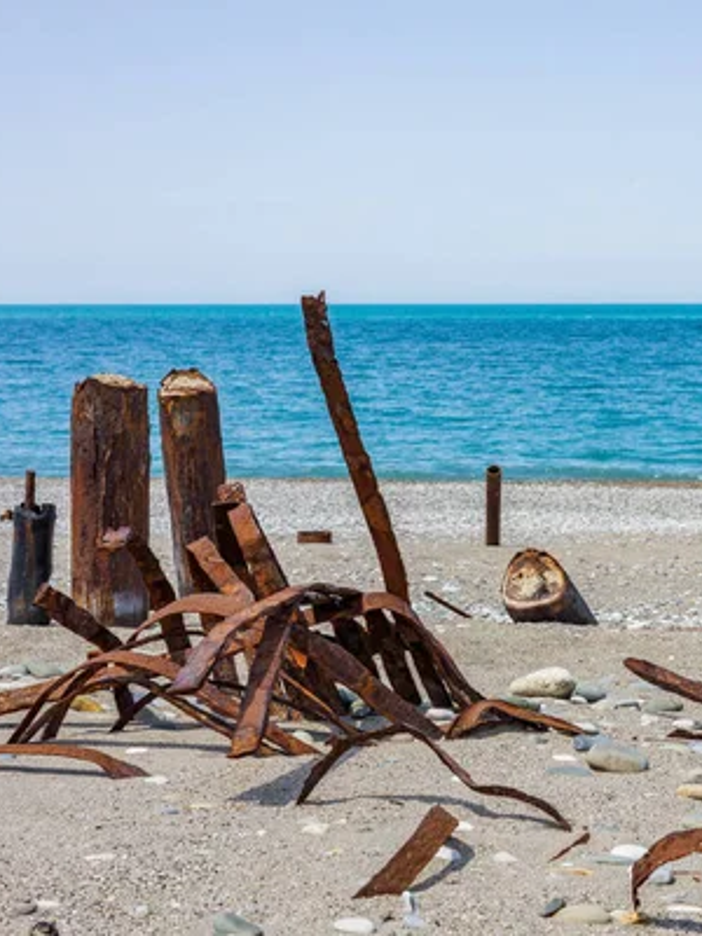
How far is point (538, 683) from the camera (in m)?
5.625
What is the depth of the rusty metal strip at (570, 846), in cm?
370.7
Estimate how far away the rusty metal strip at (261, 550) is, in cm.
464.5
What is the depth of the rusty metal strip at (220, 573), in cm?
470.7
